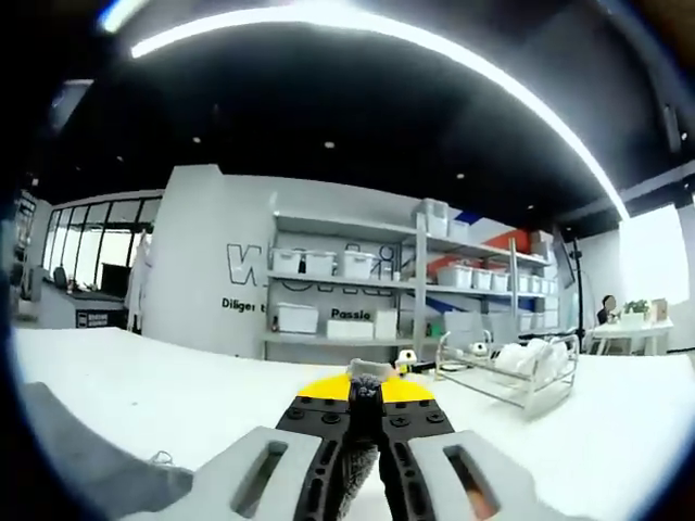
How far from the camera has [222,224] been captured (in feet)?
7.92

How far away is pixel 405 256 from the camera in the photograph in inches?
114.78

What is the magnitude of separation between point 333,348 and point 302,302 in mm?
648

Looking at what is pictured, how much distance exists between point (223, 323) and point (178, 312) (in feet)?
2.03

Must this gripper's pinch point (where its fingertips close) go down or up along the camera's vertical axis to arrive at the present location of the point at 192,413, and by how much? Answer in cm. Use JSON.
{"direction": "down", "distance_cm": 23.7}

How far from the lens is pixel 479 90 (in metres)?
1.29

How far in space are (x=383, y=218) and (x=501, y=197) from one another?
1870 mm

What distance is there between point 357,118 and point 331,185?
1.18m

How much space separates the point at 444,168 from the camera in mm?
2490

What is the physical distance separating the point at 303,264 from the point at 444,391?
189.6 cm

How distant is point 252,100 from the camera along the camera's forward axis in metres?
1.48

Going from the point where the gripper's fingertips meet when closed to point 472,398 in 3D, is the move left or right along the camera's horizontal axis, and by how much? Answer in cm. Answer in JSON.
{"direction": "right", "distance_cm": 31.0}

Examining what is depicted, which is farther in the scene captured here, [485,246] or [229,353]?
[485,246]

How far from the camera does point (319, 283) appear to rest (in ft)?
8.65

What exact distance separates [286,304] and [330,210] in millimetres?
1353

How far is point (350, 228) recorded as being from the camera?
238.5cm

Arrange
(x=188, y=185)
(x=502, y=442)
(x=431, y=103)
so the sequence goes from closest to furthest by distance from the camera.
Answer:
(x=502, y=442)
(x=431, y=103)
(x=188, y=185)

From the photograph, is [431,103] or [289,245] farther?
[289,245]

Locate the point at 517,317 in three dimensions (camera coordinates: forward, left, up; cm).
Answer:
(254.6, -211.3, -62.0)

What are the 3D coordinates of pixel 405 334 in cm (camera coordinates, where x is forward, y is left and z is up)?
(260.4, -52.7, -74.3)

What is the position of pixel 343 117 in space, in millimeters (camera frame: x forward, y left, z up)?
(1817, 161, 1451)

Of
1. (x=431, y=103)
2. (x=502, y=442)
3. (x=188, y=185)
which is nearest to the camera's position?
(x=502, y=442)

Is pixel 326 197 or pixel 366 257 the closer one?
pixel 366 257

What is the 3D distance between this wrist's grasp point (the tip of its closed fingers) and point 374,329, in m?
2.24

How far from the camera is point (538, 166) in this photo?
203.8 centimetres

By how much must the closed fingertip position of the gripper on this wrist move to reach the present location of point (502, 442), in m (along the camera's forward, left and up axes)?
(0.153, -0.256, -0.267)

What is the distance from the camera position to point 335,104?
165.2 centimetres
